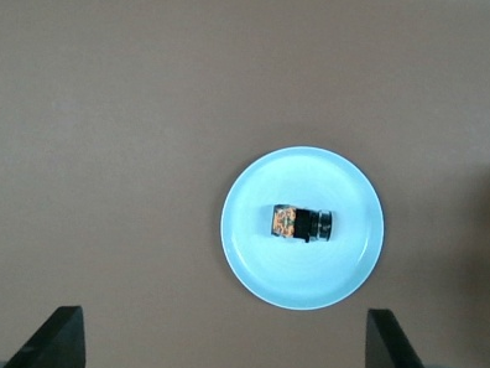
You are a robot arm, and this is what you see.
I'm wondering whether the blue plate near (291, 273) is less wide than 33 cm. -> yes
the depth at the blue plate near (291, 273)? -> 56.2 cm.
